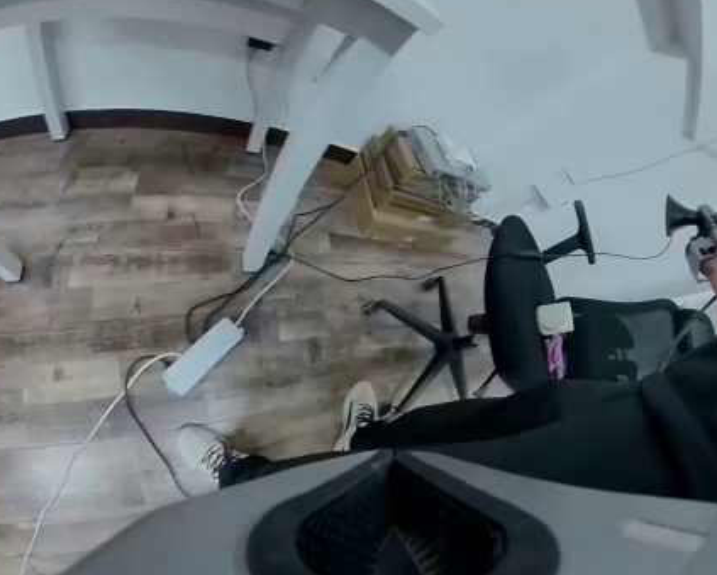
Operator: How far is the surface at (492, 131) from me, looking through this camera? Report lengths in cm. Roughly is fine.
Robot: 100 cm.
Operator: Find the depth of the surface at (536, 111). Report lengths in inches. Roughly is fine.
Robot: 34 in.
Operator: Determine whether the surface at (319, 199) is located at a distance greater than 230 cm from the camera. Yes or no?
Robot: No.
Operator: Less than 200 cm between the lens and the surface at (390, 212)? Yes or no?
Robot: Yes.
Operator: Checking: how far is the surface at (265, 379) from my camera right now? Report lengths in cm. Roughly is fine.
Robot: 69 cm.
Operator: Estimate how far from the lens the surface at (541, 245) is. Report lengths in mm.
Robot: 1478 mm.
